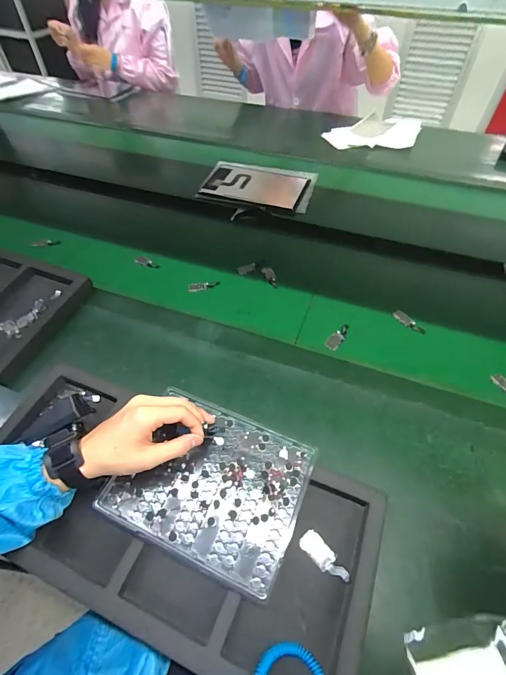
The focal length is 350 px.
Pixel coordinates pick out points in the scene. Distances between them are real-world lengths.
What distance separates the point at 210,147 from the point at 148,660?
45.45 inches

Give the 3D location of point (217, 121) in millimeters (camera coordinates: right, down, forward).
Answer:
(-130, -786, 1255)

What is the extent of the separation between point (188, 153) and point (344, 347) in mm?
841

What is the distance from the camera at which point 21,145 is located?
120.9 cm

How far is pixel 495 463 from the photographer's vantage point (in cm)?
45.7

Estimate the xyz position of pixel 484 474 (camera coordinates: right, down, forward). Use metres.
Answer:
(0.300, 0.178, 0.448)

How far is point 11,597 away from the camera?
3.123 ft

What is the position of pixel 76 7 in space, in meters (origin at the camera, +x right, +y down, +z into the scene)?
(-0.683, -1.275, 1.334)

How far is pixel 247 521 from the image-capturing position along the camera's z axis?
1.272ft

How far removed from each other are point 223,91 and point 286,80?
281mm

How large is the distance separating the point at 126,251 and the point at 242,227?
259mm

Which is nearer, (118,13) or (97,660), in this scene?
(97,660)

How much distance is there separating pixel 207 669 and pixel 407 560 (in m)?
0.23

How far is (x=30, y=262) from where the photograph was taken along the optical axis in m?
0.65

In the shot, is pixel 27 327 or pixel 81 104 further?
pixel 81 104

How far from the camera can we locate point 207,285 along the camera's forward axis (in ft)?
2.18

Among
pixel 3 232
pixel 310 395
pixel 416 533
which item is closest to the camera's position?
pixel 416 533

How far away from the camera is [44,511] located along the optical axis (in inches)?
14.25

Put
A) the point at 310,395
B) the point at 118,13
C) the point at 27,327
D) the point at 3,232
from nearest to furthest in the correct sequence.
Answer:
the point at 310,395, the point at 27,327, the point at 3,232, the point at 118,13

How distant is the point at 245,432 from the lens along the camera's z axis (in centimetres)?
44.5

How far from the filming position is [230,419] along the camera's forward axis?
454 millimetres

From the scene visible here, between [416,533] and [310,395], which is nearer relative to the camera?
[416,533]

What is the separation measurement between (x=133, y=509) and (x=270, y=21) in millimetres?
989
